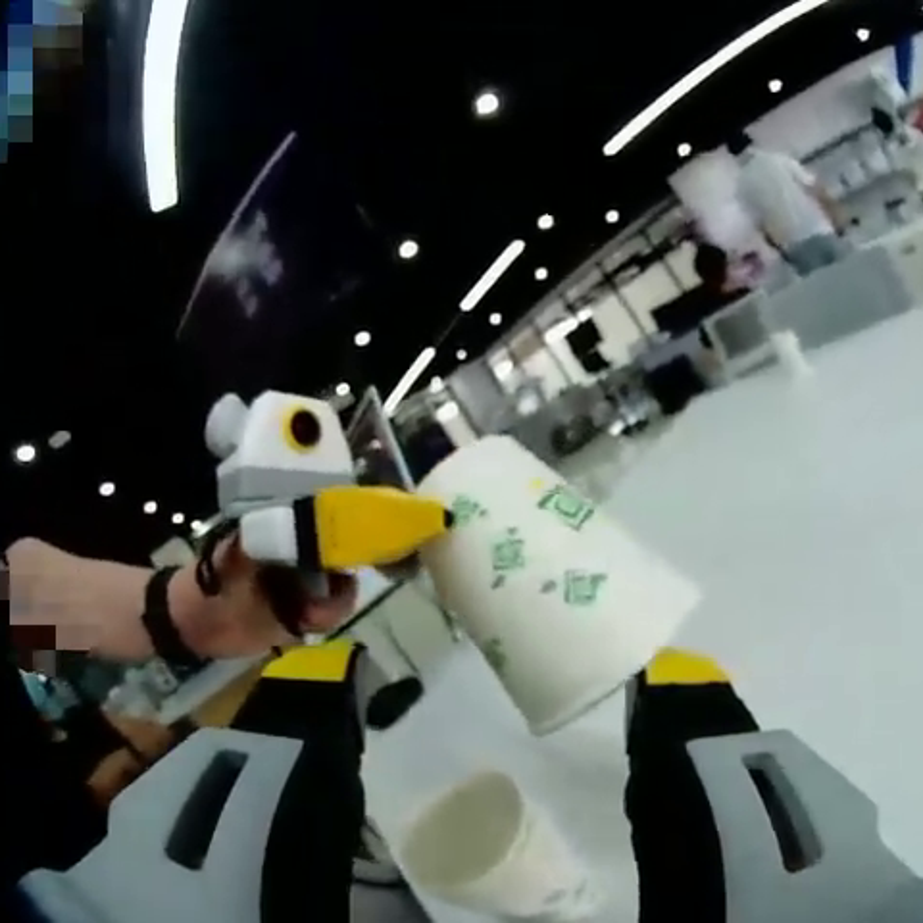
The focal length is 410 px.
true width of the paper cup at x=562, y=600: 5.6 centimeters.
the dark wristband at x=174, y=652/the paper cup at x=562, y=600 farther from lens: The dark wristband.
